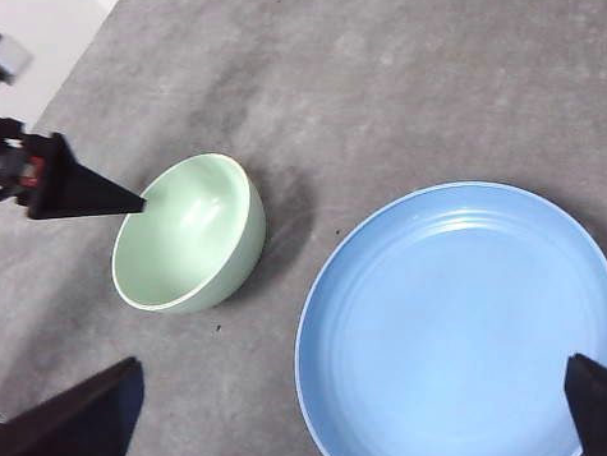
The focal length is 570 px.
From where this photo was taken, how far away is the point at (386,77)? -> 49.3 cm
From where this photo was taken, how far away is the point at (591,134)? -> 36.3 cm
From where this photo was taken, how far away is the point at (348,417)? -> 35.2 cm
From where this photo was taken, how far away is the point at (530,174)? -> 37.4 cm
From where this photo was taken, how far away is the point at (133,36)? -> 78.9 cm
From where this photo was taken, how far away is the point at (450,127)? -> 43.0 cm
